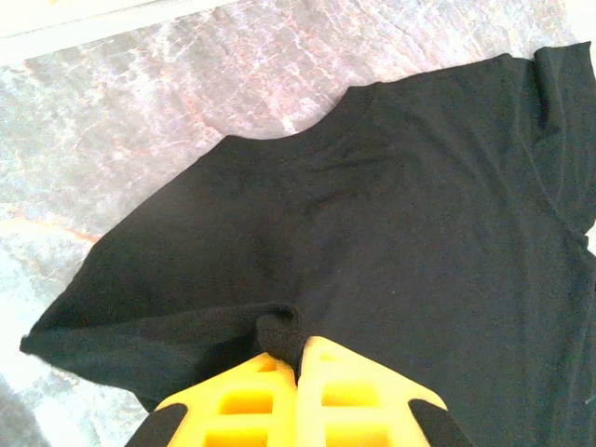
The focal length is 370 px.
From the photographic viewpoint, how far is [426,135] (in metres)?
0.36

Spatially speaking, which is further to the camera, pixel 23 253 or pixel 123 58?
pixel 123 58

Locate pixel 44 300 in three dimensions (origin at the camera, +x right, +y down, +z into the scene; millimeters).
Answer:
(-162, 49, 236)

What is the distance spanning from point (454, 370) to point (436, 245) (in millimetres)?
119

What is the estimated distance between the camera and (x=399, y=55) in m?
0.35

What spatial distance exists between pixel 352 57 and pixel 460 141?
140 mm

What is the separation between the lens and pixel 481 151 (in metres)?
0.38

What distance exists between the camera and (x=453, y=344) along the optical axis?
1.139 ft

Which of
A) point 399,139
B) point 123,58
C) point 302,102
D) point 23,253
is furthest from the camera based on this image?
point 399,139

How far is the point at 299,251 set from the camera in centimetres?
30.1

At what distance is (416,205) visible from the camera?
346 millimetres

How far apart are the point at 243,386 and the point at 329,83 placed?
0.30m

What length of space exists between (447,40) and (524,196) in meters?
0.19

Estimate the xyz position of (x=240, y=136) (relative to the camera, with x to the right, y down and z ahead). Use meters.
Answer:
(-0.042, -0.070, 0.291)

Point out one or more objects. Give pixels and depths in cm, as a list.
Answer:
- neckline [303,146]: 31.0 cm

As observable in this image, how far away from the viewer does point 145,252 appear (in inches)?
10.09

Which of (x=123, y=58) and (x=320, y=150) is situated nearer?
(x=123, y=58)

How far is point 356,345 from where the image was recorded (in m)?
0.31
